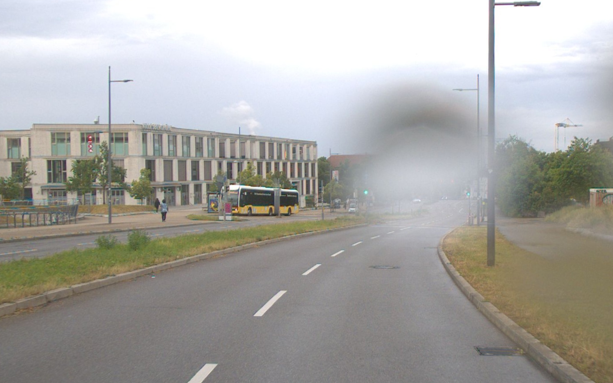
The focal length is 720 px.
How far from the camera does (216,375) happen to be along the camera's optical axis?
21.9 ft

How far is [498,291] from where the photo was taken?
12.4 metres

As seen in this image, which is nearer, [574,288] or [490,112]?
[574,288]

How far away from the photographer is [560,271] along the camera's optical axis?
49.1 feet

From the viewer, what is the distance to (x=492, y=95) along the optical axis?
660 inches

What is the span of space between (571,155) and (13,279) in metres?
62.2

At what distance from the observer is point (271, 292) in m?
12.7

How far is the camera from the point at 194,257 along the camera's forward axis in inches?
769

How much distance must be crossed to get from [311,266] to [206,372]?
1215 centimetres

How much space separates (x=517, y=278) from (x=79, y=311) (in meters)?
8.21

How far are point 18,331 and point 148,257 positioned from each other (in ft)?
30.0

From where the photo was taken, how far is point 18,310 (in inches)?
397

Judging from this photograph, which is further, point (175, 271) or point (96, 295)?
point (175, 271)

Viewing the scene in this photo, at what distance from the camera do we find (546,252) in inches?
839

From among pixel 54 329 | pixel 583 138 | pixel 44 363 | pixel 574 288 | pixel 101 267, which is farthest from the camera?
pixel 583 138

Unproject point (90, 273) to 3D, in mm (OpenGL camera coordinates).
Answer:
(-4145, -1508, -14074)

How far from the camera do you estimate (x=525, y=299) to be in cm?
1100

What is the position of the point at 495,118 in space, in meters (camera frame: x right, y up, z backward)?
(4.50, 1.66, -16.89)

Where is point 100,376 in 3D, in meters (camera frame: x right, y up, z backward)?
(-1.86, -1.60, -6.60)

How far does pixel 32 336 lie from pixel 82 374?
2.19 metres

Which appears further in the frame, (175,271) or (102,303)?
(175,271)

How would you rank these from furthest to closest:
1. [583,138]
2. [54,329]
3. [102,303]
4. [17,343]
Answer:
[583,138]
[102,303]
[54,329]
[17,343]

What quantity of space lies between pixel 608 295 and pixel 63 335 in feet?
26.1
